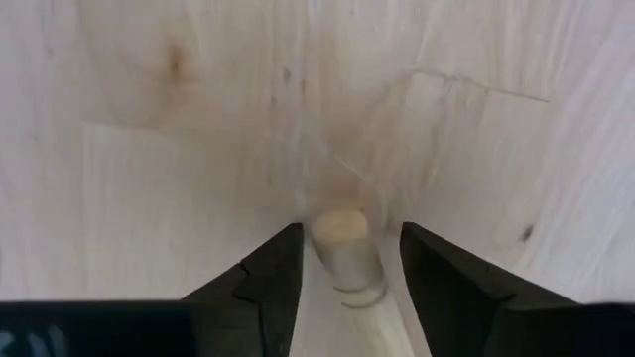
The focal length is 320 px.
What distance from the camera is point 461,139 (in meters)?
0.110

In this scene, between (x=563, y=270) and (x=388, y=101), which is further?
(x=563, y=270)

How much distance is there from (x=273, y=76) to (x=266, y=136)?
19 millimetres

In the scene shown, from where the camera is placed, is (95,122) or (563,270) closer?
(95,122)

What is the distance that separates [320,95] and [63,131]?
8.1 cm

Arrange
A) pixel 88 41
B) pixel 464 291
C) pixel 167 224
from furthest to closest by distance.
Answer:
pixel 167 224, pixel 88 41, pixel 464 291

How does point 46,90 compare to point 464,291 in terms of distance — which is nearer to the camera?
point 464,291

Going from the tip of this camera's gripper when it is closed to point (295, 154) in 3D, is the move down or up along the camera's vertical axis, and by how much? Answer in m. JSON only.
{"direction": "up", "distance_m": 0.027}

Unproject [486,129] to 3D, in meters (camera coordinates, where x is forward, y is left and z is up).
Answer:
(0.109, -0.058, 0.017)

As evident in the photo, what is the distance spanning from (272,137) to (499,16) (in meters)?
0.080

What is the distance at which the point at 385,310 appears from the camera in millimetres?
131

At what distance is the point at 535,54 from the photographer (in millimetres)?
102

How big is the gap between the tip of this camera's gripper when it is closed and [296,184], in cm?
2.5

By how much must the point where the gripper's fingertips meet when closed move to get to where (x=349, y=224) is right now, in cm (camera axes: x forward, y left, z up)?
(0.8, -0.1, 0.2)

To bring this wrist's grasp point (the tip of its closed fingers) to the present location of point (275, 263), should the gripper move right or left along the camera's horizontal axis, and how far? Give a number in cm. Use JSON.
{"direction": "left", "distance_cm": 2.1}

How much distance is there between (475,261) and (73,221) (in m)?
0.126

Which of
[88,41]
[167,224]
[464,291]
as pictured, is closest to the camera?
[464,291]

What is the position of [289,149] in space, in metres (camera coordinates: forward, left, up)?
(0.106, 0.010, 0.010)

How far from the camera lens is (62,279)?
0.116 m

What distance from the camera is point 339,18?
9.5 cm

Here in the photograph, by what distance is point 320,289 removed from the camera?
0.126m

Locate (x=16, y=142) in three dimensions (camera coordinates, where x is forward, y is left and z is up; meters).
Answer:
(0.099, 0.095, 0.012)

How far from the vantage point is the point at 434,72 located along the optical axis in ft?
0.334

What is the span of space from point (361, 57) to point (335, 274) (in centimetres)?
7.9

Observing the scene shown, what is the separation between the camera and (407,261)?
0.098 meters

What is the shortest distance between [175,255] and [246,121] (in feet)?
0.185

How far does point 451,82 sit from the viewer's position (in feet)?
0.339
